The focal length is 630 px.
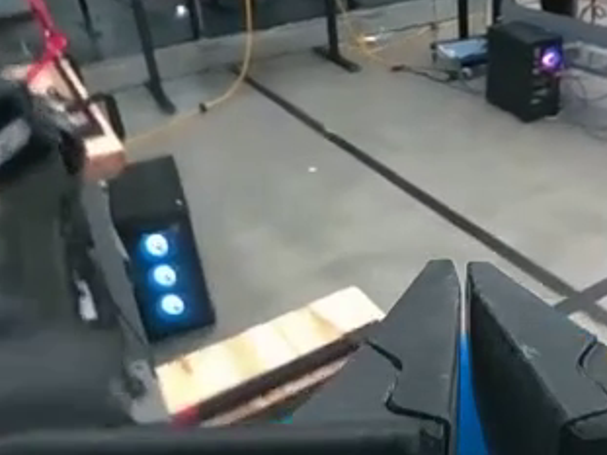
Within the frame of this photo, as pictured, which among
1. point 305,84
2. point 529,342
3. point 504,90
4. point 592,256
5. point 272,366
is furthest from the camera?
point 305,84

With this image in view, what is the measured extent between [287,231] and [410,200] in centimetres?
60.5

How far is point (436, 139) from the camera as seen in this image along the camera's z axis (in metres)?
3.551

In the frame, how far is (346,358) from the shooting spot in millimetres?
900

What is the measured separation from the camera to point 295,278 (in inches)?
103.68

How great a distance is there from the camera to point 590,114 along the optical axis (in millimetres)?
3528

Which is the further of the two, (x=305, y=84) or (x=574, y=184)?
(x=305, y=84)

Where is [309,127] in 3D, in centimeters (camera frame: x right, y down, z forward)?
(4.8, -62.4, 398.8)

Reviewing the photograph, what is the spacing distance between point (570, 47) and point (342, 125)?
4.774ft

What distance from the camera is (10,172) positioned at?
0.377 meters

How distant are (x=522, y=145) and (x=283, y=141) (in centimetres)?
140.3

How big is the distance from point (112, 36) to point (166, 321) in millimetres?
3351

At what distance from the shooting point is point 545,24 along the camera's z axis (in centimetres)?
352.1

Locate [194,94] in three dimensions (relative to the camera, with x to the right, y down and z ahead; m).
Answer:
(-0.772, -0.973, 4.761)

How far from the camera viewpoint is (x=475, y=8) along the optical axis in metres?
4.887

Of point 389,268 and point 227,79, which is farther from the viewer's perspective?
point 227,79

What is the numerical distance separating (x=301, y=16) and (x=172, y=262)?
12.211 feet

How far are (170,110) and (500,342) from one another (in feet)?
15.076

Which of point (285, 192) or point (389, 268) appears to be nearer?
point (389, 268)

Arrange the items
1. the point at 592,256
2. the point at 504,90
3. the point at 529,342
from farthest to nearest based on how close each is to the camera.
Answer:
1. the point at 504,90
2. the point at 592,256
3. the point at 529,342

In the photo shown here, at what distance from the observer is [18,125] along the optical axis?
1.226ft

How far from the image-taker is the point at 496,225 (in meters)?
2.703

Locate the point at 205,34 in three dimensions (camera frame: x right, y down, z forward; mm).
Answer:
(-769, -1566, 5227)
